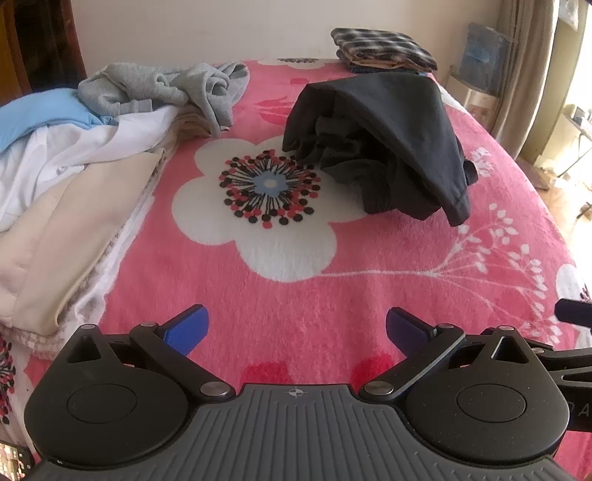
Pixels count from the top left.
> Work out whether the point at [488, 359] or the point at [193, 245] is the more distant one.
point at [193, 245]
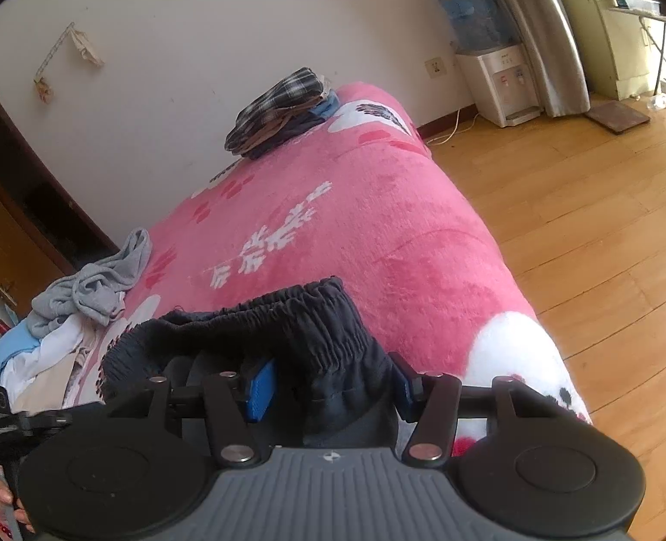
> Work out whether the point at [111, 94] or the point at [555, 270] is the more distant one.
point at [111, 94]
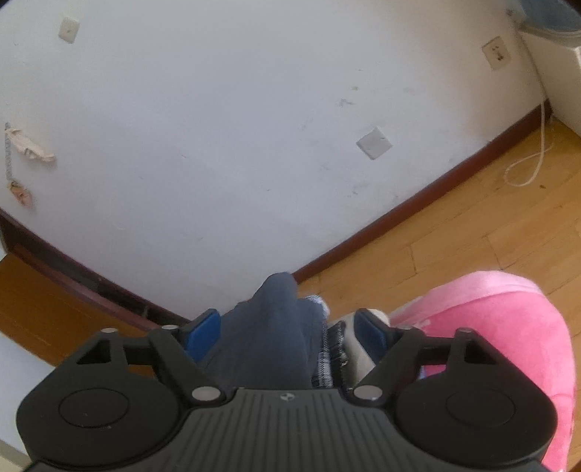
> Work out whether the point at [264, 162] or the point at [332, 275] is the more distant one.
point at [332, 275]
